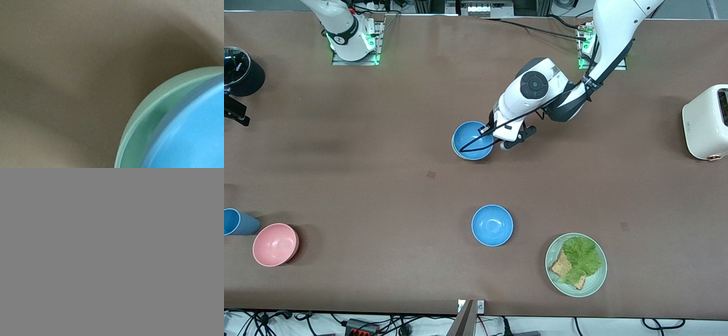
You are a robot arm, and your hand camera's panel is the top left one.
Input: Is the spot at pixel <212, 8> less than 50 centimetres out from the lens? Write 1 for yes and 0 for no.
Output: 1
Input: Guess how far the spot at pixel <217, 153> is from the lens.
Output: 17.0 centimetres
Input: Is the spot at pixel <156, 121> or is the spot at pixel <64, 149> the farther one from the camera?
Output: the spot at pixel <64, 149>
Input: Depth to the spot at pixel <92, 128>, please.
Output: 24.8 centimetres
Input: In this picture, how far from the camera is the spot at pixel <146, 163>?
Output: 12.8 centimetres
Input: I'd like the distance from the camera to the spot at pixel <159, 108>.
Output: 18.0 centimetres
